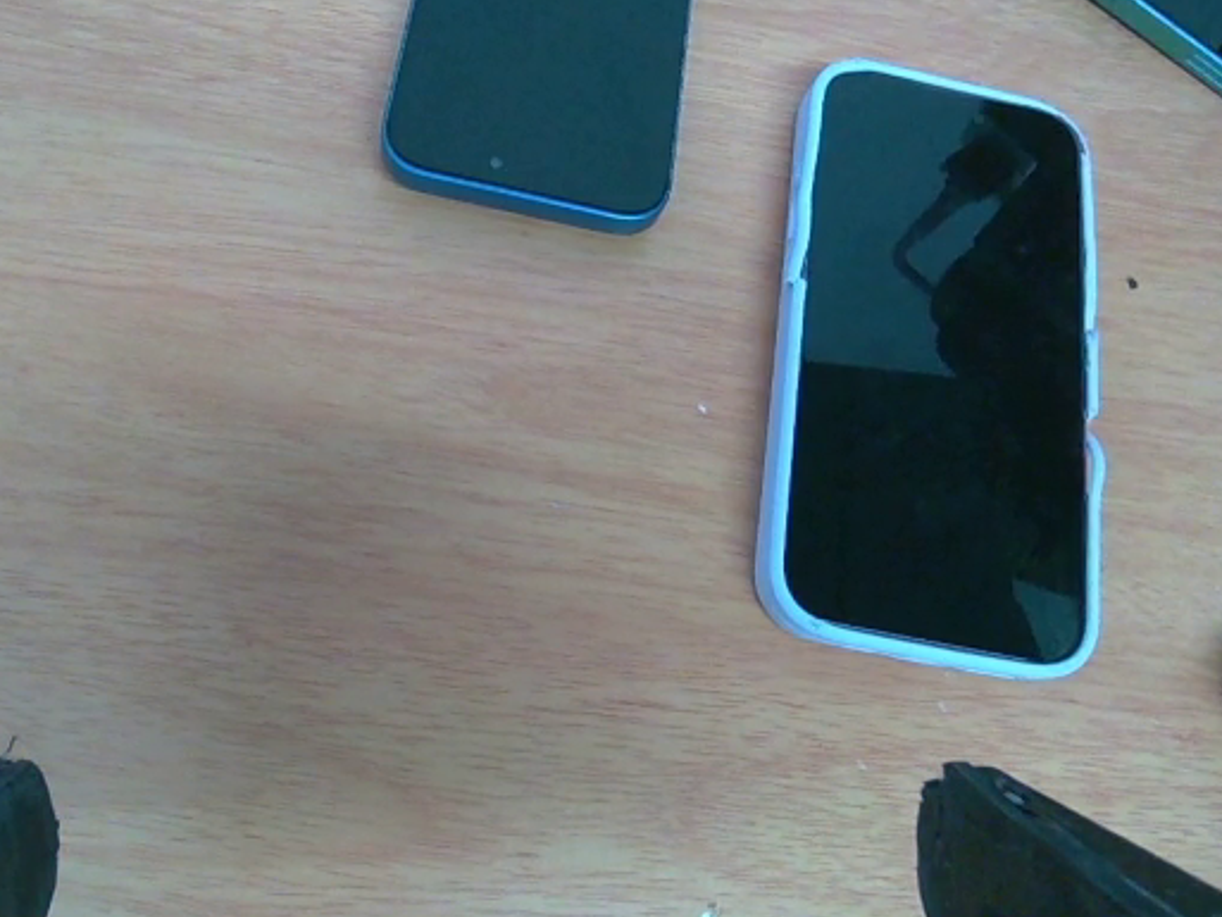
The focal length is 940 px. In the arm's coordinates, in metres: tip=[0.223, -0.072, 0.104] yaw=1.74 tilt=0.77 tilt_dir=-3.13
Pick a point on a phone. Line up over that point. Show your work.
Phone: pixel (539, 79)
Spot straight below the gripper: (417, 798)
Error right in the picture ≈ 0.024 m
Error up in the picture ≈ 0.170 m
Picture right, in the arm's axes = (cos(yaw), sin(yaw)) = (cos(1.74), sin(1.74)) = (-0.168, 0.986)
Picture up, in the arm's axes = (-sin(yaw), cos(yaw)) = (-0.986, -0.168)
Move = error right · picture right + error up · picture up = 0.024 · (-0.168, 0.986) + 0.170 · (-0.986, -0.168) = (-0.172, -0.005) m
Target = tip + move = (0.223, -0.072) + (-0.172, -0.005) = (0.051, -0.077) m
Distance to move = √((-0.172)² + (-0.005)²) = 0.172 m
Lined up before the move (within 0.02 m)? 0.172 ≥ 0.02, so no
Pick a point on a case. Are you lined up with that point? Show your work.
Case: pixel (787, 613)
Spot straight below the gripper: (417, 798)
Error right in the picture ≈ 0.077 m
Error up in the picture ≈ 0.039 m
Picture right, in the arm's axes = (cos(yaw), sin(yaw)) = (cos(1.74), sin(1.74)) = (-0.168, 0.986)
Picture up, in the arm's axes = (-sin(yaw), cos(yaw)) = (-0.986, -0.168)
Move = error right · picture right + error up · picture up = 0.077 · (-0.168, 0.986) + 0.039 · (-0.986, -0.168) = (-0.051, 0.069) m
Target = tip + move = (0.223, -0.072) + (-0.051, 0.069) = (0.172, -0.003) m
Distance to move = √((-0.051)² + 0.069²) = 0.086 m
Lined up (within 0.02 m)? 0.086 ≥ 0.02, so no
